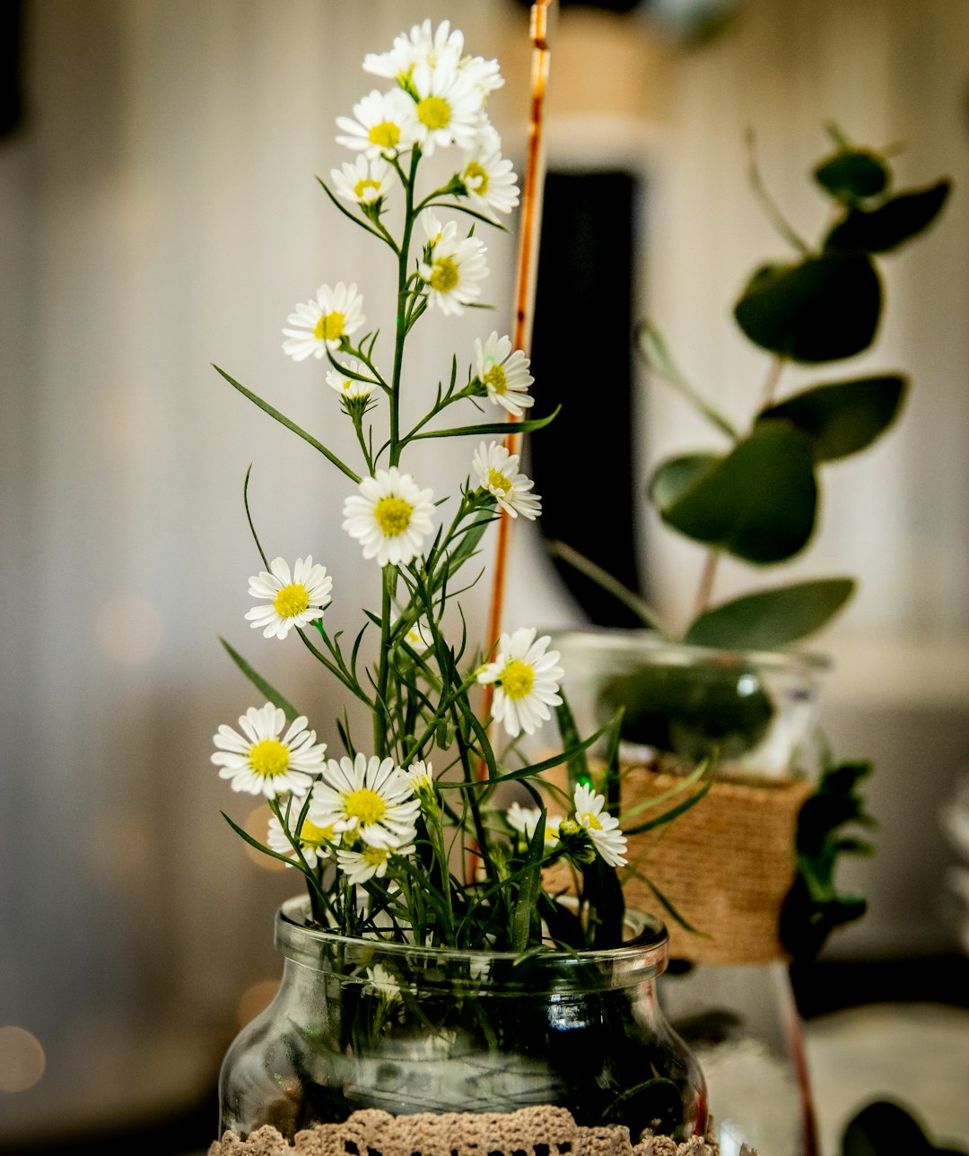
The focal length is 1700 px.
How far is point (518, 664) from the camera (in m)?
0.330
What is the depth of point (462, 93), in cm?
32.6
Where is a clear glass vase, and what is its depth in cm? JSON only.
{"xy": [463, 1035], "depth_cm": 32.2}
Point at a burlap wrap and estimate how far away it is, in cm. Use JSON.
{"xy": [715, 864], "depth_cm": 44.7}
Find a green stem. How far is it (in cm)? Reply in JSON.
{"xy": [383, 667], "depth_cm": 34.6}
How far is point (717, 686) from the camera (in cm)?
44.8
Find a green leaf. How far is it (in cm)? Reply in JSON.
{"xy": [770, 615], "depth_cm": 47.8}
